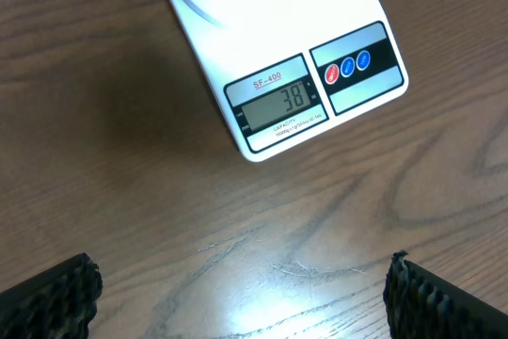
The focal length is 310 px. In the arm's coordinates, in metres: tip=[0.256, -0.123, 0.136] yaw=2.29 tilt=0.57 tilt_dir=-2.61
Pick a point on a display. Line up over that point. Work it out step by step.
Display: pixel (287, 100)
Where the gripper would land: (221, 231)
Error right in the image ≈ 0.047 m
Error up in the image ≈ 0.100 m
Image right, in the arm's axes = (cos(yaw), sin(yaw)) = (cos(2.29), sin(2.29)) = (-0.659, 0.752)
Image up, in the arm's axes = (-sin(yaw), cos(yaw)) = (-0.752, -0.659)
Move = error right × image right + error up × image up = 0.047 × (-0.659, 0.752) + 0.100 × (-0.752, -0.659) = (-0.106, -0.031) m
Target = tip + move = (0.256, -0.123) + (-0.106, -0.031) = (0.150, -0.154) m
Distance to move = √((-0.106)² + (-0.031)²) = 0.110 m
Already lined up (within 0.02 m)? 0.110 ≥ 0.02, so no
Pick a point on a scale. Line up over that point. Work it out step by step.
Scale: pixel (300, 57)
Where the gripper would land: (221, 231)
Error right in the image ≈ 0.056 m
Error up in the image ≈ 0.133 m
Image right, in the arm's axes = (cos(yaw), sin(yaw)) = (cos(2.29), sin(2.29)) = (-0.659, 0.752)
Image up, in the arm's axes = (-sin(yaw), cos(yaw)) = (-0.752, -0.659)
Move = error right × image right + error up × image up = 0.056 × (-0.659, 0.752) + 0.133 × (-0.752, -0.659) = (-0.137, -0.046) m
Target = tip + move = (0.256, -0.123) + (-0.137, -0.046) = (0.119, -0.169) m
Distance to move = √((-0.137)² + (-0.046)²) = 0.145 m
Already lined up (within 0.02 m)? 0.145 ≥ 0.02, so no
